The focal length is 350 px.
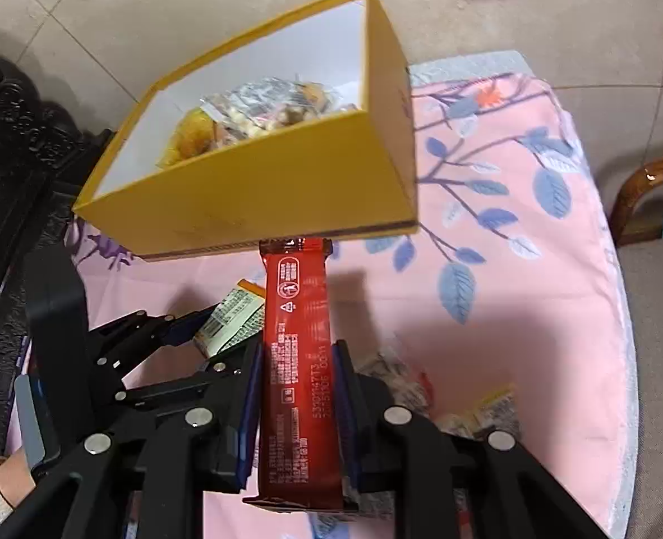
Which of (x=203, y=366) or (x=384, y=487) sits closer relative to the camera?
(x=384, y=487)

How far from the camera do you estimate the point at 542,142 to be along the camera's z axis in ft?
0.79

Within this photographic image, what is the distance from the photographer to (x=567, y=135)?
0.23 meters

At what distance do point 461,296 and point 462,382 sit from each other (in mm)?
57

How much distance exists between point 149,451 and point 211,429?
0.054 feet

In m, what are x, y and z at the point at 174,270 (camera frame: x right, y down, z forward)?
(-0.172, 0.002, 0.352)

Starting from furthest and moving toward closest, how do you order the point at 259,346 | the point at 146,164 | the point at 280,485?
the point at 146,164 > the point at 259,346 > the point at 280,485

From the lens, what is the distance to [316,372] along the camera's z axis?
112mm

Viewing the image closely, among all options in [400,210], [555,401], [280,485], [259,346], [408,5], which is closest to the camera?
[280,485]

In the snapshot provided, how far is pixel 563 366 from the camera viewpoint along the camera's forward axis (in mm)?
170

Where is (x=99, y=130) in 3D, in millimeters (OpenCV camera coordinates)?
(-414, -252, 482)

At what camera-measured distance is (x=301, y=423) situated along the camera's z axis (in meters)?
0.10

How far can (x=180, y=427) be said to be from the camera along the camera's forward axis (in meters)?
0.07

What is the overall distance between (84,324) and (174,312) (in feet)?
0.72

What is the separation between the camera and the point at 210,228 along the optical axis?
11.19 inches

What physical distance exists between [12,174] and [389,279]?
0.62m

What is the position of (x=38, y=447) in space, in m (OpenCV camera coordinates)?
(-0.136, 0.087, 0.103)

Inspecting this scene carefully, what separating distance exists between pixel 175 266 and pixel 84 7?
1.278 feet

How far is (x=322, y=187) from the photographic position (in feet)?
0.72

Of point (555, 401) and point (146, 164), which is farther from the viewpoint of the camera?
point (146, 164)

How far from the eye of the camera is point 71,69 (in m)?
0.36

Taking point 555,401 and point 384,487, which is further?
point 555,401

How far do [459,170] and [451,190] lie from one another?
2.2cm
